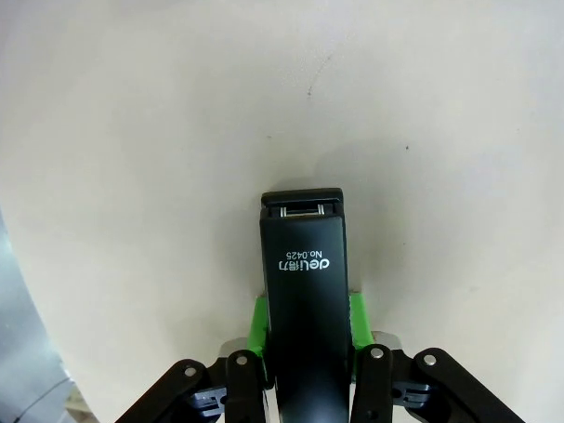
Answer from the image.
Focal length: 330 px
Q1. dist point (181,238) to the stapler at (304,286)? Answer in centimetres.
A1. As the crow flies, point (181,238) to the stapler at (304,286) is 6.8 cm.

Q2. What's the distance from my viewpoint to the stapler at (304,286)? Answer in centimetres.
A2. Relative to the camera, the stapler at (304,286) sits at a depth of 10.7 cm.

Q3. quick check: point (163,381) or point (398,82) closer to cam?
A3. For point (163,381) versus point (398,82), closer to the camera is point (163,381).

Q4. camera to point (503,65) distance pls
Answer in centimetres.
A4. Point (503,65) has a depth from the camera of 11.2 cm.

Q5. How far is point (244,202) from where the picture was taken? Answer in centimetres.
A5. Measured from the camera, point (244,202) is 14.0 cm away.

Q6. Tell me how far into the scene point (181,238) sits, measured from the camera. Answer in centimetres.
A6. The camera is separated from point (181,238) by 14.8 cm.

